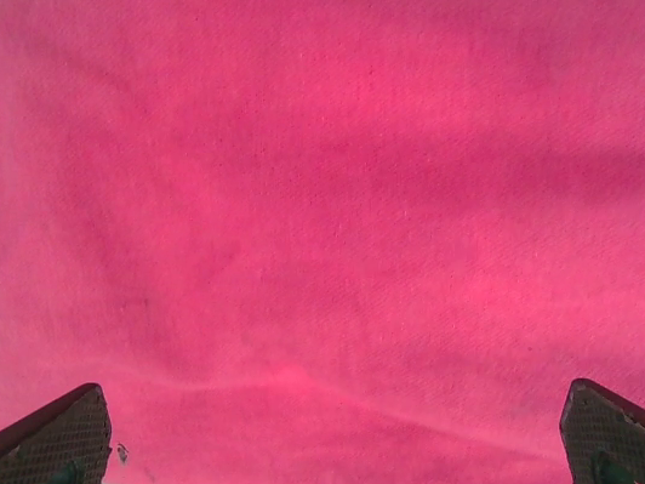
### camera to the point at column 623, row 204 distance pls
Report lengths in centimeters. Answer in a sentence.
The camera is separated from the point at column 623, row 204 by 14.3 centimeters.

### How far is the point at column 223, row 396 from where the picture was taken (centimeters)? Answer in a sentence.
Measured from the camera, the point at column 223, row 396 is 20.1 centimeters away.

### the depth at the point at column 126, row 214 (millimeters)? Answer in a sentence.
From the viewpoint of this photo, the point at column 126, row 214 is 177 millimeters away.

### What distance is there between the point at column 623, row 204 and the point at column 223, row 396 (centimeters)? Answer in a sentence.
Measured in 3D, the distance from the point at column 623, row 204 to the point at column 223, row 396 is 16.5 centimeters.

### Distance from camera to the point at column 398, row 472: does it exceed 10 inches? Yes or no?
no

